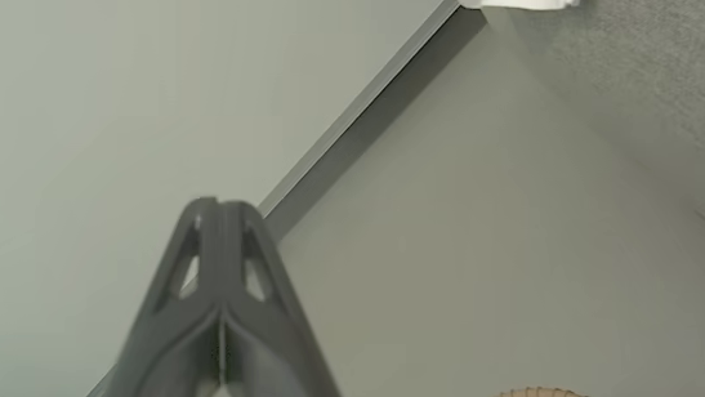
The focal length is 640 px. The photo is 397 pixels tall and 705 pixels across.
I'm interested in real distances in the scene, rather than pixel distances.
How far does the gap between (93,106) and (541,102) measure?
1.483 ft

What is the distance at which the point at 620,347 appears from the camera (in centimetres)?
52.6

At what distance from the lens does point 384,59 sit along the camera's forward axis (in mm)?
725

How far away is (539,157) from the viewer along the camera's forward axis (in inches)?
25.34

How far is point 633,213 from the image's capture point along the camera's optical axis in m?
0.56

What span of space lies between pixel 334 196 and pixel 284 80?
0.624 feet

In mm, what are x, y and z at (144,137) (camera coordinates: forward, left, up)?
(671, 227, 67)

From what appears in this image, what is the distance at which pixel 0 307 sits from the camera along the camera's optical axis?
733mm

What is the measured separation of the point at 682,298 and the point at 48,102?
0.57m

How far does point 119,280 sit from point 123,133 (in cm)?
21.9

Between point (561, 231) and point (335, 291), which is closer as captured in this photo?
point (561, 231)

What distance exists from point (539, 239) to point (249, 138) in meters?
0.32

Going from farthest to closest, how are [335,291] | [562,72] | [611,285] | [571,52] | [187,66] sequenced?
[335,291], [187,66], [611,285], [562,72], [571,52]

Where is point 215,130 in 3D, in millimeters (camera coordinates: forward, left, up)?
(699, 152, 76)

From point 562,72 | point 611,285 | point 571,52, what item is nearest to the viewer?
point 571,52

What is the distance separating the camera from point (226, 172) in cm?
73.8

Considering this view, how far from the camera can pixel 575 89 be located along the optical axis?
14.02 inches

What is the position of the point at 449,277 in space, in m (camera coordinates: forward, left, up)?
(0.656, -0.090, -0.077)

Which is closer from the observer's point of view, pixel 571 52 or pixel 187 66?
pixel 571 52

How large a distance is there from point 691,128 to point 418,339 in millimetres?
419

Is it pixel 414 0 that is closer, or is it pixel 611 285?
pixel 611 285

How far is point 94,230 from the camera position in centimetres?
71.7

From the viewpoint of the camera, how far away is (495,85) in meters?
0.72
